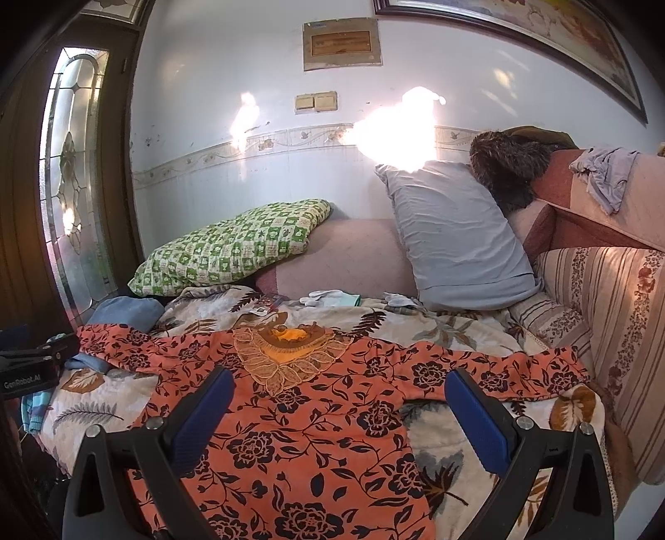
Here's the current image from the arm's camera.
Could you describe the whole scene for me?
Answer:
A long-sleeved garment lies flat on a leaf-patterned sheet, with a green and white pillow and a grey-blue pillow resting behind it. A door with decorative glass stands on the left, and striped cushions sit on the right. Bright light reflects off the pale wall, where part of a framed picture hangs.
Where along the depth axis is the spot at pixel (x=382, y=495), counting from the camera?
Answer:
Around 0.239 m.
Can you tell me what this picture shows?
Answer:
An orange garment with a dark floral print is spread out on a patterned sheet, with pillows behind it and dark gripper jaws in front.
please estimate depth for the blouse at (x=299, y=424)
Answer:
0.364 m or so.
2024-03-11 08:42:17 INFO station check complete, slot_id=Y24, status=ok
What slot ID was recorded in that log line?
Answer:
The recorded slot ID is Y24.
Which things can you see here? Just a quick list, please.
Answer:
Floral garment, patterned sheet, pillows, cushions, framed picture, door, gripper jaws.
